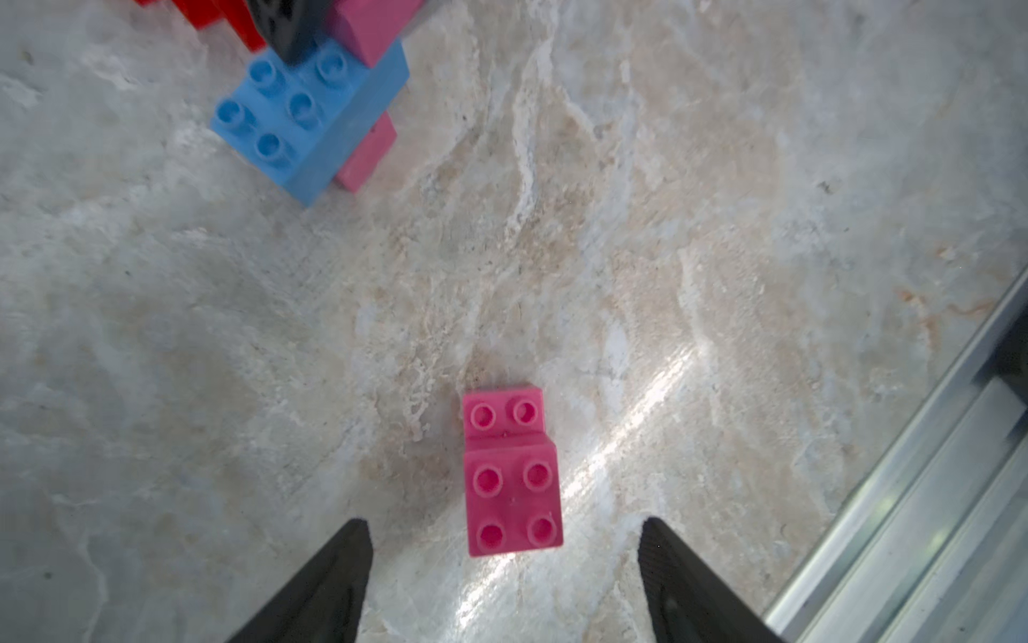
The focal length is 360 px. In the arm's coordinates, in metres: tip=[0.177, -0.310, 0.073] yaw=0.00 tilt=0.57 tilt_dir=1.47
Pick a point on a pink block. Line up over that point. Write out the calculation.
Pink block: pixel (512, 480)
Going straight down, the gripper lands at: (502, 501)
Gap right in the image ≈ 0.003 m
Gap up in the image ≈ 0.005 m
Image right, in the arm's axes = (cos(yaw), sin(yaw)) = (cos(0.00), sin(0.00)) = (1.000, 0.000)
Image up, in the arm's axes = (-sin(yaw), cos(yaw)) = (0.000, 1.000)
Move = gap right × image right + gap up × image up = 0.003 × (1.000, 0.000) + 0.005 × (0.000, 1.000) = (0.003, 0.005) m
New position = tip + move = (0.177, -0.310) + (0.003, 0.005) = (0.180, -0.305) m
Distance to move = √(0.003² + 0.005²) = 0.006 m
Lined up already (within 0.02 m)? 0.006 < 0.02, so yes
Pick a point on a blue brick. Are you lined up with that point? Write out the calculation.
Blue brick: pixel (297, 117)
Going straight down, the gripper lands at: (502, 501)
Gap right in the image ≈ -0.067 m
Gap up in the image ≈ 0.115 m
Image right, in the arm's axes = (cos(yaw), sin(yaw)) = (cos(0.00), sin(0.00)) = (1.000, 0.000)
Image up, in the arm's axes = (-sin(yaw), cos(yaw)) = (0.000, 1.000)
Move = gap right × image right + gap up × image up = -0.067 × (1.000, 0.000) + 0.115 × (0.000, 1.000) = (-0.067, 0.115) m
New position = tip + move = (0.177, -0.310) + (-0.067, 0.115) = (0.110, -0.195) m
Distance to move = √((-0.067)² + 0.115²) = 0.133 m
Lined up (within 0.02 m)? 0.133 ≥ 0.02, so no
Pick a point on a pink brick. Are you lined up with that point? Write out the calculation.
Pink brick: pixel (380, 139)
Going straight down, the gripper lands at: (502, 501)
Gap right in the image ≈ -0.050 m
Gap up in the image ≈ 0.129 m
Image right, in the arm's axes = (cos(yaw), sin(yaw)) = (cos(0.00), sin(0.00)) = (1.000, 0.000)
Image up, in the arm's axes = (-sin(yaw), cos(yaw)) = (0.000, 1.000)
Move = gap right × image right + gap up × image up = -0.050 × (1.000, 0.000) + 0.129 × (0.000, 1.000) = (-0.050, 0.129) m
New position = tip + move = (0.177, -0.310) + (-0.050, 0.129) = (0.127, -0.181) m
Distance to move = √((-0.050)² + 0.129²) = 0.138 m
Lined up (within 0.02 m)? 0.138 ≥ 0.02, so no
